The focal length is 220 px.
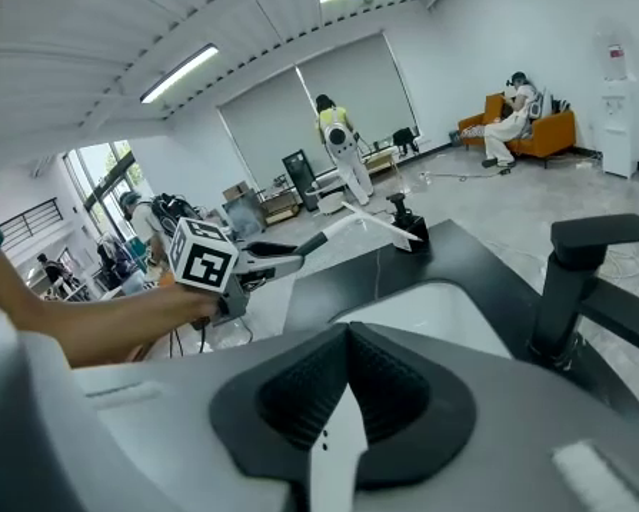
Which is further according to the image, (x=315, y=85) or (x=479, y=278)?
(x=315, y=85)

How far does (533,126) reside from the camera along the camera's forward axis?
1.321 m

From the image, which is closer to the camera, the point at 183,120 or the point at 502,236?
the point at 502,236

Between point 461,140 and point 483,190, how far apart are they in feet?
7.016

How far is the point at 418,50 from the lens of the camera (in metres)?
2.581

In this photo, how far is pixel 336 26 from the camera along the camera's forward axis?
99.15 inches

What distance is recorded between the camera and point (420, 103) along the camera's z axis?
312.6 cm

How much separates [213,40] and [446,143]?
4.352 meters

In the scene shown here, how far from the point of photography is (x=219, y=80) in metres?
3.124

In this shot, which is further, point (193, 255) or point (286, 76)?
point (286, 76)

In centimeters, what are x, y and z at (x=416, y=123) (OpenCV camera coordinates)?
(183.8, -250.3, 336.6)

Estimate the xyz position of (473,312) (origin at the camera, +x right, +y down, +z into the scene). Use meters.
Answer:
(0.257, 0.106, 0.315)

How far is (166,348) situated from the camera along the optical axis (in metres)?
2.239

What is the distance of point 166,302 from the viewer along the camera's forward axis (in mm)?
296

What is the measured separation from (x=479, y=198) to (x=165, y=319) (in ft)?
8.059

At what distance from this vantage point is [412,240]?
0.478 metres

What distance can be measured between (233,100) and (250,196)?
195.9cm

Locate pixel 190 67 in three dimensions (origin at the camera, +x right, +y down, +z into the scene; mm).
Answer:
(-1608, -2094, 1793)

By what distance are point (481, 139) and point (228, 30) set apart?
389.8 cm

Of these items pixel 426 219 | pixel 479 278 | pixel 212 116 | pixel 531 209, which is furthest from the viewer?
pixel 212 116

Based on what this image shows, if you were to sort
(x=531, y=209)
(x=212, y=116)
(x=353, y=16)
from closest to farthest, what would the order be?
1. (x=531, y=209)
2. (x=353, y=16)
3. (x=212, y=116)

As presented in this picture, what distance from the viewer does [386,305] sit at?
0.426 m

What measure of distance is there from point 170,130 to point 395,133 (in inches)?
185.03
